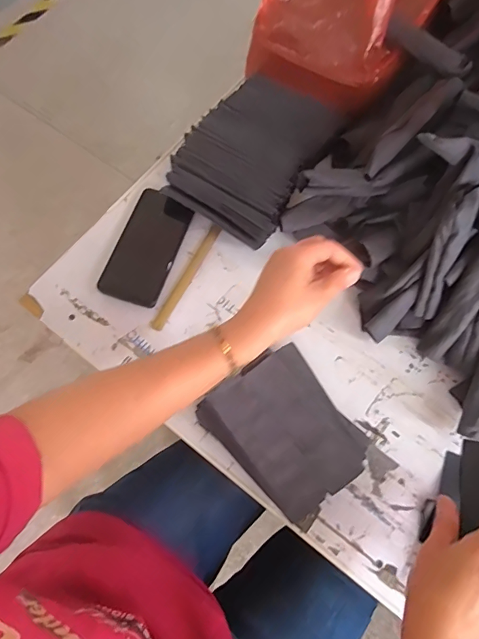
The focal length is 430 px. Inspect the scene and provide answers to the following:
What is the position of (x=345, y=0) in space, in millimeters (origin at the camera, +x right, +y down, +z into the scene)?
(126, -380, 515)

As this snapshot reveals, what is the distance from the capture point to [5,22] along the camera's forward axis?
194.4 cm

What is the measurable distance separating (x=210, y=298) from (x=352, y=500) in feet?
0.95

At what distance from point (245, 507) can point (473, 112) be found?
0.55 m

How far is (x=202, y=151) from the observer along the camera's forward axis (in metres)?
0.58

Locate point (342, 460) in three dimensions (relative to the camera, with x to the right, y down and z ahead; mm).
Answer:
(104, 141, 434)

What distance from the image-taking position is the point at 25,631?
0.817 feet

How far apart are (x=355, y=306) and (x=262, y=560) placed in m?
0.36

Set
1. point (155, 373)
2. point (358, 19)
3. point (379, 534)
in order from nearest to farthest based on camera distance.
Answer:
1. point (155, 373)
2. point (379, 534)
3. point (358, 19)

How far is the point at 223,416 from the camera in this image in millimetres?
454

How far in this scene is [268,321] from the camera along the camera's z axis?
38.4cm

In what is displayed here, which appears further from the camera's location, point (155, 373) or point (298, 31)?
point (298, 31)

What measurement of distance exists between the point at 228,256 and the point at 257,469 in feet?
0.90

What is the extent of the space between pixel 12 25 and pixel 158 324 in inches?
82.29

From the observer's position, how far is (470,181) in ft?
1.44

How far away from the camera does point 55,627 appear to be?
26.4 centimetres

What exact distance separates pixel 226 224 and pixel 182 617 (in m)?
0.44

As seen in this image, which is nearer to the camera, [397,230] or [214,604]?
[214,604]

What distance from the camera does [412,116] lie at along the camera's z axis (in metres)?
0.51

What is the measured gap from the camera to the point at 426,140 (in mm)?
423

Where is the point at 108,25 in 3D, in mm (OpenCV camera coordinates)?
(-587, -1321, 1943)

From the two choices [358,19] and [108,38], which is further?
[108,38]

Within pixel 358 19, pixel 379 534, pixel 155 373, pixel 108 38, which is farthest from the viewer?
pixel 108 38
